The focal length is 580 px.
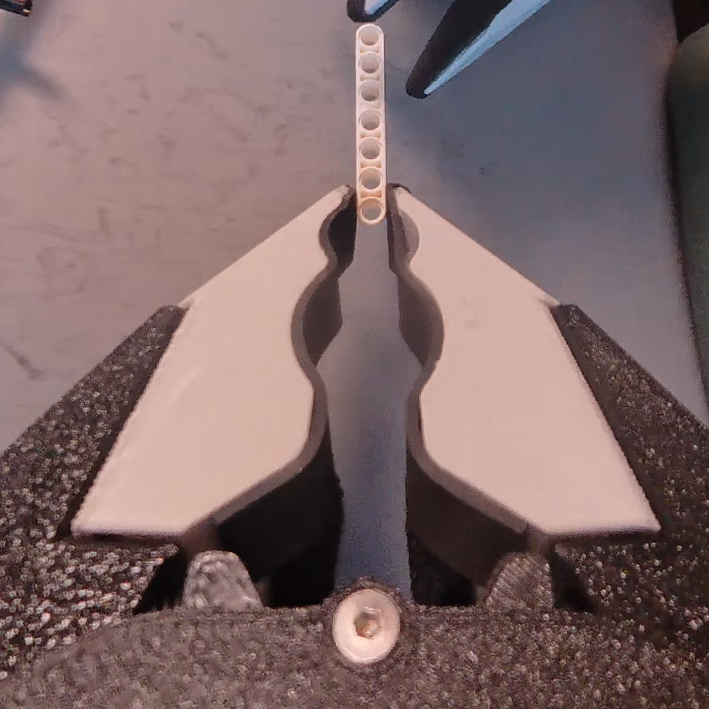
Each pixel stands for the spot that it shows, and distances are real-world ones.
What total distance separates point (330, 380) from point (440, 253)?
7.0cm

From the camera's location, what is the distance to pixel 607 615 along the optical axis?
0.061 meters

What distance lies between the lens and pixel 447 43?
0.479 ft

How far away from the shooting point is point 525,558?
0.216 ft

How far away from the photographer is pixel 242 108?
169mm

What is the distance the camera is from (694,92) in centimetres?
25.8

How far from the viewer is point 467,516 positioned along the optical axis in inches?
2.88

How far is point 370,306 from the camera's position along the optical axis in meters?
0.179

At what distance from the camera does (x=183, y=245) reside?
156mm

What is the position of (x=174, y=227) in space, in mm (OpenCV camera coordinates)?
(-48, -36, 155)

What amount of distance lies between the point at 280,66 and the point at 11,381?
0.119 metres

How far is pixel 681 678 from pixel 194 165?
0.153 metres

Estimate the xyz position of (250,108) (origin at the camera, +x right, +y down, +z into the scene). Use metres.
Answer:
(-0.032, -0.077, 0.171)

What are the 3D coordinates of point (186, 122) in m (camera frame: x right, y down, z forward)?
(-0.048, -0.068, 0.161)

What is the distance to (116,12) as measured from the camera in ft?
0.511
